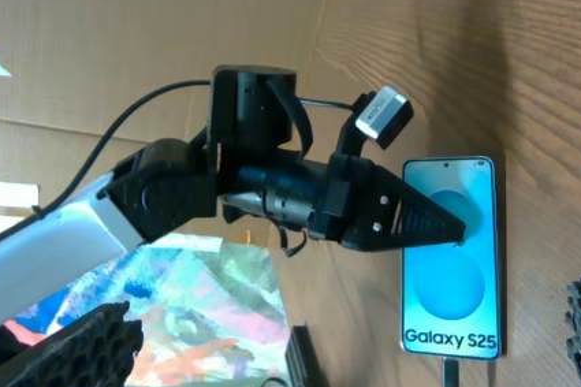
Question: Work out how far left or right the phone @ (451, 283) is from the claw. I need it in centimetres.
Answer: 8.7 right

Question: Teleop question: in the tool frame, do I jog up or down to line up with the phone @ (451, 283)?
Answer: down

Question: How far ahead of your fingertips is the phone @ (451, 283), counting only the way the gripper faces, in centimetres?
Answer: 19.4

